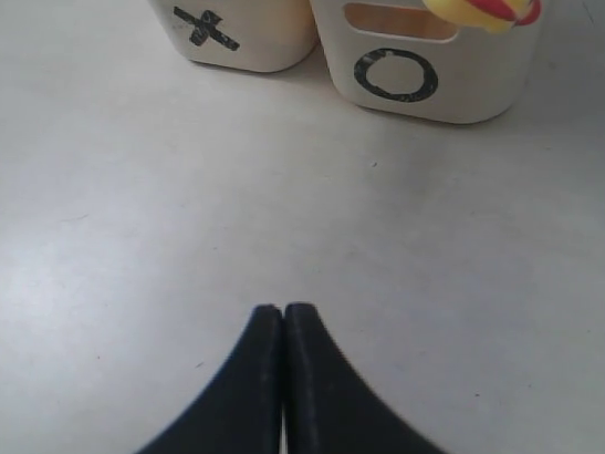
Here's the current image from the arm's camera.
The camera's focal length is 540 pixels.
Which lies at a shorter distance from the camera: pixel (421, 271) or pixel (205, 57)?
pixel (421, 271)
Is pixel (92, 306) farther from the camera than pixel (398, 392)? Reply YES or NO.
YES
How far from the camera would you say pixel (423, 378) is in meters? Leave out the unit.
0.347
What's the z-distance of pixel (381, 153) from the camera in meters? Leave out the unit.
0.437
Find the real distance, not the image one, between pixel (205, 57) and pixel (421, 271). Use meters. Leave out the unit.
0.288
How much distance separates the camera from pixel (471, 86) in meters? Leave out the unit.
0.387
